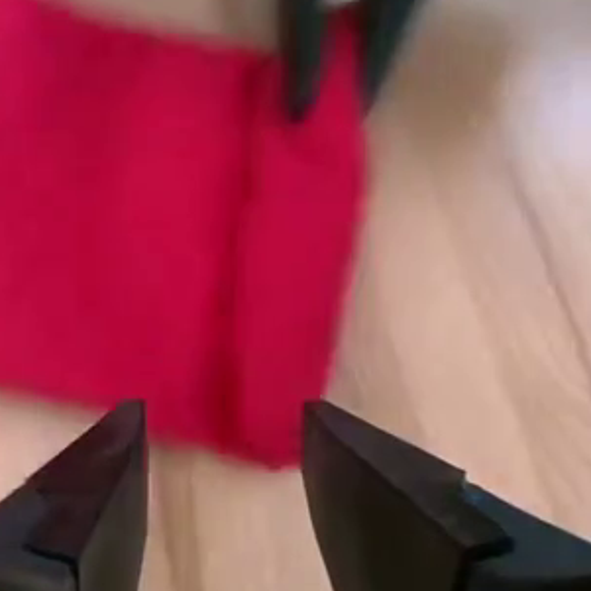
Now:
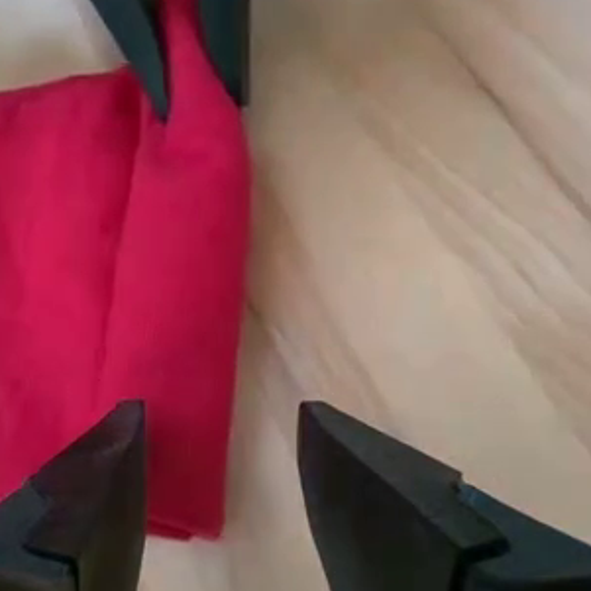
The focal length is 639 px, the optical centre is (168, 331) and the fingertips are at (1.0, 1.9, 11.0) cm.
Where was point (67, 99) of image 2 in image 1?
[198, 63]
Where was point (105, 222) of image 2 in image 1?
[222, 183]
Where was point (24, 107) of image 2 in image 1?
[155, 54]
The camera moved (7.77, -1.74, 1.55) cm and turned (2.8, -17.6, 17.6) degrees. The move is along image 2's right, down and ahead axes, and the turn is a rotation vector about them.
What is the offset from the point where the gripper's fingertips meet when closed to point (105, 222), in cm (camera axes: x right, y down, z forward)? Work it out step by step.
Match in image 1: (222, 183)
Lens distortion: small
Without the rotation = (222, 183) rotated by (-2.8, 17.6, -17.6) degrees = (380, 166)
Parallax in x = 380 - 105 = 275 px
Pixels from centre = 380 - 168 = 212 px
Depth = (focal length * move right - pixels from centre * move ahead) / parallax = (639 * 7.77 - 212 * 1.55) / 275 = (4965.03 - 328.6) / 275 = 4636.43 / 275 = 16.9 cm
Right of the camera = (x - centre x) * depth / focal length = (105 - 168) * 16.9 / 639 = -1.7 cm
Down from the camera = (y - centre y) * depth / focal length = (222 - 331) * 16.9 / 639 = -2.9 cm
Offset = (right, down, depth) - fingertips = (-1.7, -2.9, 16.9) - (1.0, 1.9, 11.0) = (-2.7, -4.8, 5.9) cm
Would closing now pinch that exact spot? no
